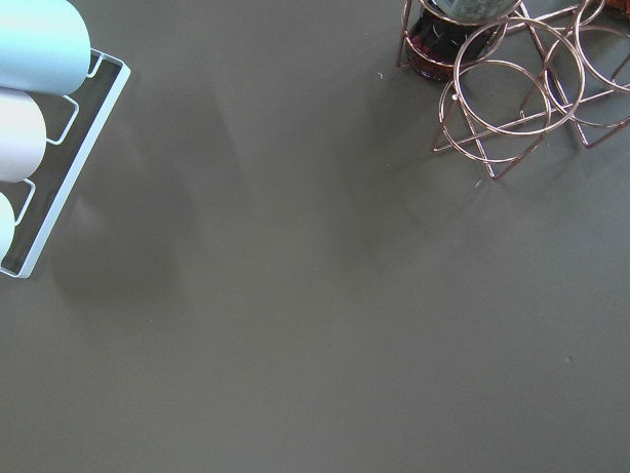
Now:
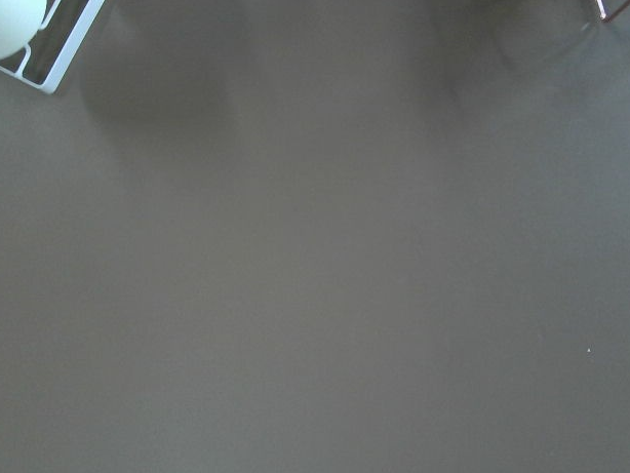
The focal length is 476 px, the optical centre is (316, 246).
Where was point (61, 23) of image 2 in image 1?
[33, 215]
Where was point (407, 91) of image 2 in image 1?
[332, 252]
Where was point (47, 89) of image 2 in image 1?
[23, 275]
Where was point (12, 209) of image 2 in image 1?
out of view
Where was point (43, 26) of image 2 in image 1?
[18, 221]
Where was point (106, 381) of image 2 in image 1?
out of view
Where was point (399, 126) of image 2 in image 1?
[327, 283]
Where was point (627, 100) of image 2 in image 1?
[521, 245]
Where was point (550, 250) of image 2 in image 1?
[469, 385]
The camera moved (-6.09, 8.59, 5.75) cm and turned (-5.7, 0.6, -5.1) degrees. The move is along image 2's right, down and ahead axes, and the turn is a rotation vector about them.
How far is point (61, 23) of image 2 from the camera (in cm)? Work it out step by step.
Same point in image 1: (33, 215)
Lens distortion: small
With the camera's turn undone = (33, 215) rotated by (5.7, -0.6, 5.1) degrees = (28, 141)
Parallax in y = 141 - 23 = 118 px
Pixels from centre = 141 - 246 = -105 px
Depth = (focal length * move down - pixels from centre * move ahead) / parallax = (476 * 8.59 - (-105) * 5.75) / 118 = (4088.84 - (-603.75)) / 118 = 4692.59 / 118 = 39.8 cm
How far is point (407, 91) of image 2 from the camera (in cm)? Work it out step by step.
Same point in image 1: (332, 252)
Lens distortion: small
With the camera's turn undone = (332, 252) rotated by (5.7, -0.6, 5.1) degrees = (329, 206)
Parallax in y = 206 - 91 = 115 px
Pixels from centre = 206 - 246 = -40 px
Depth = (focal length * move down - pixels from centre * move ahead) / parallax = (476 * 8.59 - (-40) * 5.75) / 115 = (4088.84 - (-230)) / 115 = 4318.84 / 115 = 37.6 cm
